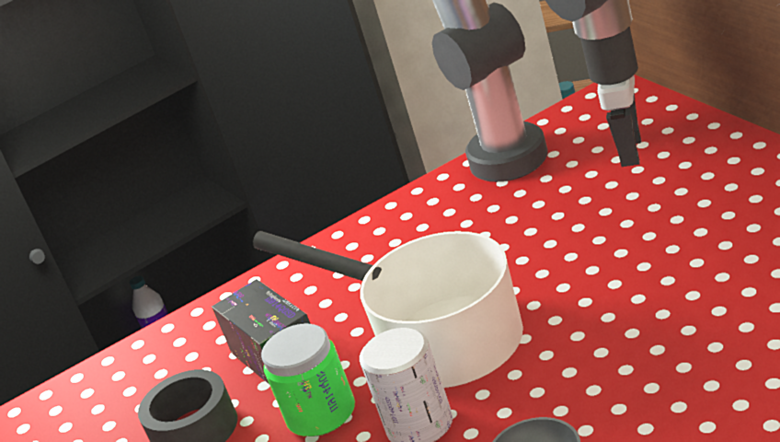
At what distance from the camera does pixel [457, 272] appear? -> Approximately 1.62 m.
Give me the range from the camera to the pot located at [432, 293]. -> Approximately 1.63 m.
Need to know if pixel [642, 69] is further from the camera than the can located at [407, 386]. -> Yes.
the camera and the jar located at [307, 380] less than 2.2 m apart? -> Yes.
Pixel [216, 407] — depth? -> Approximately 1.52 m.
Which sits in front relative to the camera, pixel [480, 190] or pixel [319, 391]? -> Pixel [319, 391].
